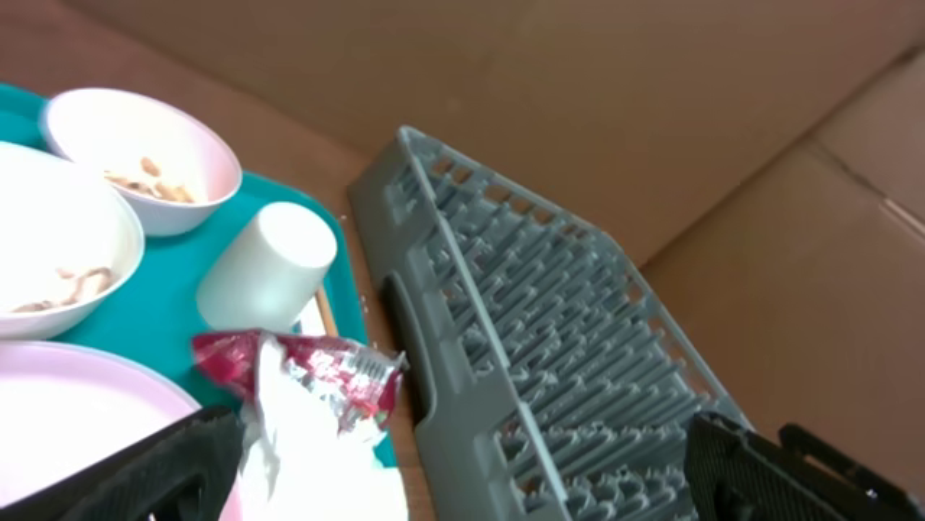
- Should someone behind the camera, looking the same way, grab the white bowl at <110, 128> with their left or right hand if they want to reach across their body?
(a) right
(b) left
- (a)
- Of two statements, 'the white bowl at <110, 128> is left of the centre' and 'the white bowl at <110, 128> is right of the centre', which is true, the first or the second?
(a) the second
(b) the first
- (b)
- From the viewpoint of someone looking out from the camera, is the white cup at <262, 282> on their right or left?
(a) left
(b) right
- (a)
